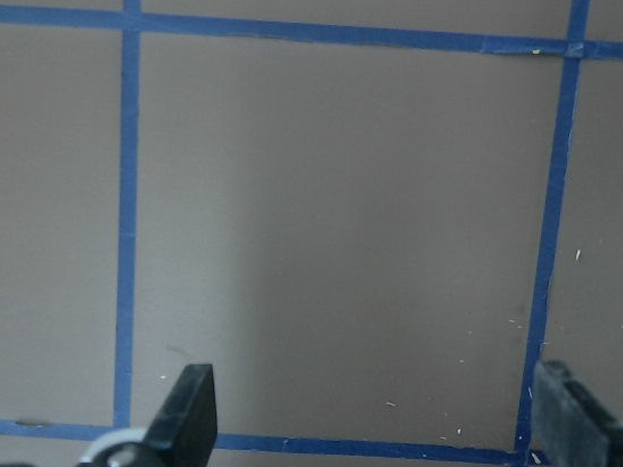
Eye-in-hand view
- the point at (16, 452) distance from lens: 0.326 m
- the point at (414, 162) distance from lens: 0.298 m
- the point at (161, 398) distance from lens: 0.318 m
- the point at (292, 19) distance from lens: 0.293 m
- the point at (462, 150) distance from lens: 0.296 m
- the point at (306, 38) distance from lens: 0.293 m
